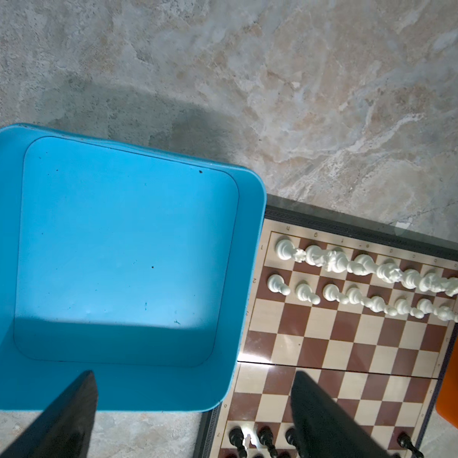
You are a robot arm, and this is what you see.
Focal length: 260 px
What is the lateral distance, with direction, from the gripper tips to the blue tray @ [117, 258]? 6.5 centimeters to the left.
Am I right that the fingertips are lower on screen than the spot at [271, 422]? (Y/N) N.
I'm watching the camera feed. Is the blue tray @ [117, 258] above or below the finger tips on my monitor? Above.
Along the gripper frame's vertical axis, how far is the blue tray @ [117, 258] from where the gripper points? 3.3 centimeters down.
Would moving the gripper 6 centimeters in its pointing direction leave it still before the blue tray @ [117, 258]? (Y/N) Y
